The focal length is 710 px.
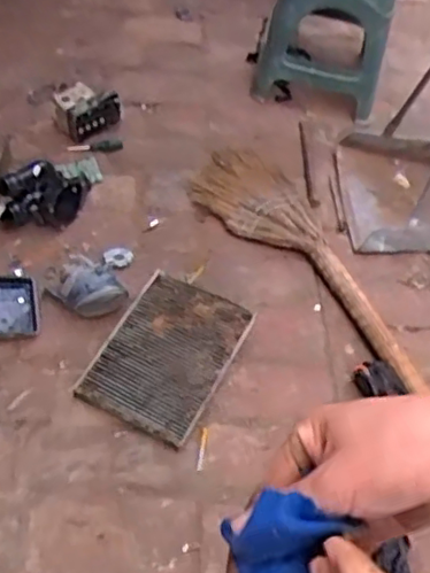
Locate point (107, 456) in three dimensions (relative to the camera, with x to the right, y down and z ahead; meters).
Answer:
(-0.167, 0.265, 1.108)

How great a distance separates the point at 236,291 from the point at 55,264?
13.16 inches

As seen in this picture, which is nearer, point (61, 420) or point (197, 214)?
point (61, 420)

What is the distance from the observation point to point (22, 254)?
50.87 inches

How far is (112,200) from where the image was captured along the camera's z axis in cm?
138.7

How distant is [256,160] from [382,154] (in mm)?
288

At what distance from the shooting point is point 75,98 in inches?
56.58

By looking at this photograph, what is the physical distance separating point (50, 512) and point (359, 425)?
2.697 feet

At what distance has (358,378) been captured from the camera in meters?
1.198

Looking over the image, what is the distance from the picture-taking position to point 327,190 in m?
1.478

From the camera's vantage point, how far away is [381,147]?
154.0 centimetres

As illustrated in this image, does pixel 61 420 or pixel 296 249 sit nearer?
pixel 61 420

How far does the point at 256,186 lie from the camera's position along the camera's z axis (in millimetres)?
1442

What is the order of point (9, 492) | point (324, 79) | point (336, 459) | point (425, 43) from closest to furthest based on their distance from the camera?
point (336, 459) → point (9, 492) → point (324, 79) → point (425, 43)

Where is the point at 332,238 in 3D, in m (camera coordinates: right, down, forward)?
(0.239, -0.098, 1.419)

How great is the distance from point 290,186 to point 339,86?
305 millimetres

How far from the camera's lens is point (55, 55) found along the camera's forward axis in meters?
1.606

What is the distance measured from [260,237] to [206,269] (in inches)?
5.86

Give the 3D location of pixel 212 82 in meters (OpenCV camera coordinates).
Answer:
(-0.006, -0.463, 1.597)

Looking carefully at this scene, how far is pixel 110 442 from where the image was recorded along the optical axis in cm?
112.1

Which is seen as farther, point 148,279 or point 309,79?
point 309,79

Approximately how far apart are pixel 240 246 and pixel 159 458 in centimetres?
45.1

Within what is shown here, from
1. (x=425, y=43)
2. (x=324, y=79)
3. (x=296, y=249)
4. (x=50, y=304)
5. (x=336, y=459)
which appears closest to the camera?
(x=336, y=459)
